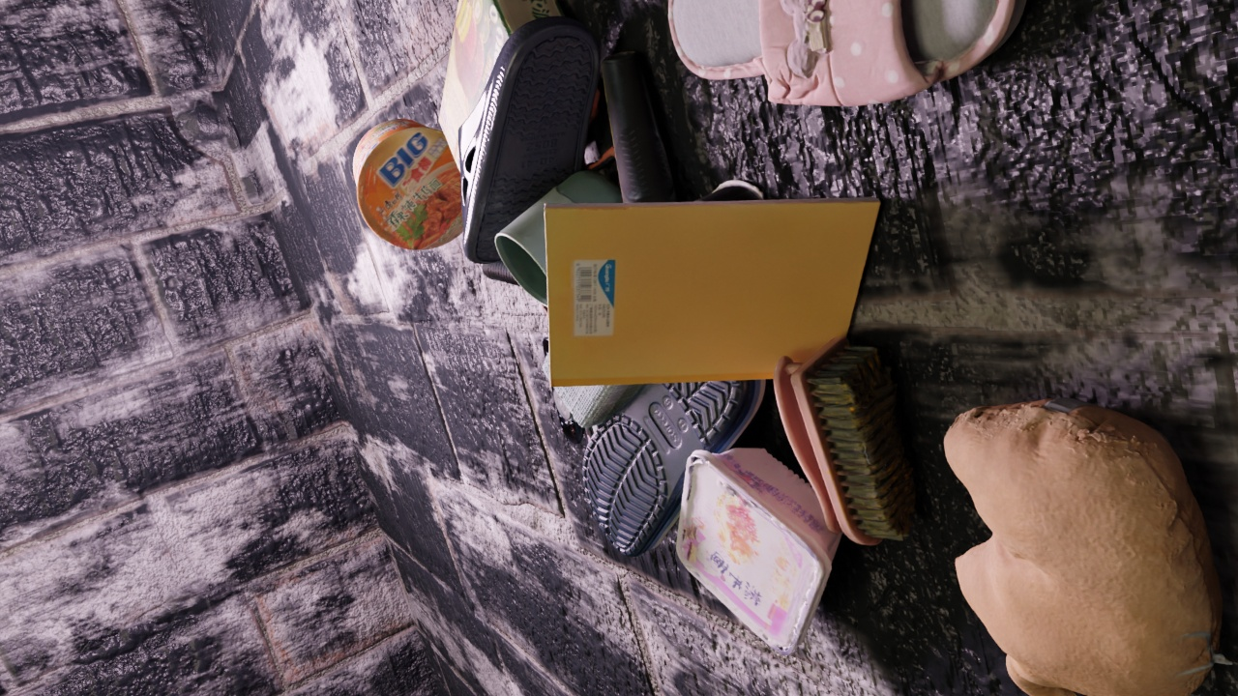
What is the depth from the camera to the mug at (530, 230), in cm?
79.9
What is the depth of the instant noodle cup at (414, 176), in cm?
109.3
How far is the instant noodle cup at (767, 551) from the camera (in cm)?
72.2
